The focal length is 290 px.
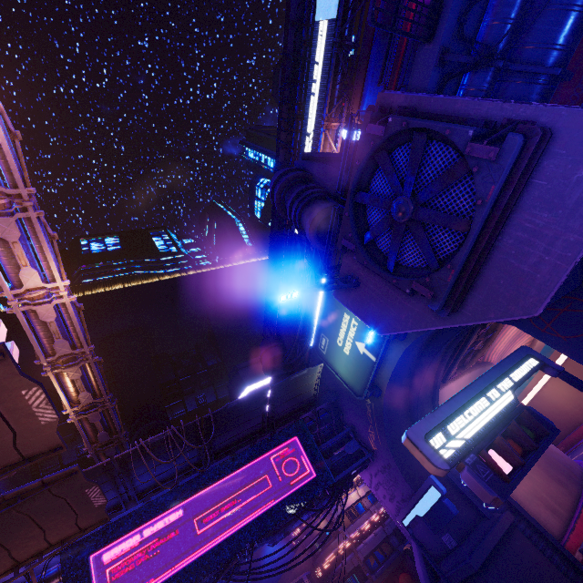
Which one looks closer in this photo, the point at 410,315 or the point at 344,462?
the point at 410,315

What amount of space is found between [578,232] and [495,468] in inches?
186

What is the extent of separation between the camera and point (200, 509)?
16188 millimetres

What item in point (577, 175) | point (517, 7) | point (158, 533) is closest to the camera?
point (577, 175)

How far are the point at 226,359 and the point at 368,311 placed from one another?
74.1 meters

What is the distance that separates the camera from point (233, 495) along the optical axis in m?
17.0

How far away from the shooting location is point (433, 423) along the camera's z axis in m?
5.86

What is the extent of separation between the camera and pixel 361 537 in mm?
35000

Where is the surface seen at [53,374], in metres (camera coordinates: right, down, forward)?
(-15.04, 5.26, 18.41)

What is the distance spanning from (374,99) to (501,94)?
29227 millimetres

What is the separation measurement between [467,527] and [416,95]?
22.3 meters

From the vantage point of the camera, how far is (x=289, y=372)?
88.1ft

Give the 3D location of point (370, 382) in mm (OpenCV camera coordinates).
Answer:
(4946, 5689, 18297)

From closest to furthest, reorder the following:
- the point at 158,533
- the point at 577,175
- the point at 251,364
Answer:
the point at 577,175, the point at 158,533, the point at 251,364

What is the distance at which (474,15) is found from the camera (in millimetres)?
7473

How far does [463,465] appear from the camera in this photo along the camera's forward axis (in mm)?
5270

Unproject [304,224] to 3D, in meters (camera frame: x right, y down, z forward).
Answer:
(0.75, -3.79, 16.48)

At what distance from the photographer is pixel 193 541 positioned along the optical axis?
602 inches

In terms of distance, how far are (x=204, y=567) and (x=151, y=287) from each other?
74.4m

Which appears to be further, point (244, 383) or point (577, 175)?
point (244, 383)

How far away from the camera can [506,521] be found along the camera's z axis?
1689cm

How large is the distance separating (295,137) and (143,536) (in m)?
44.9

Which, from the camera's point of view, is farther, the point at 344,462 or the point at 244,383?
the point at 244,383
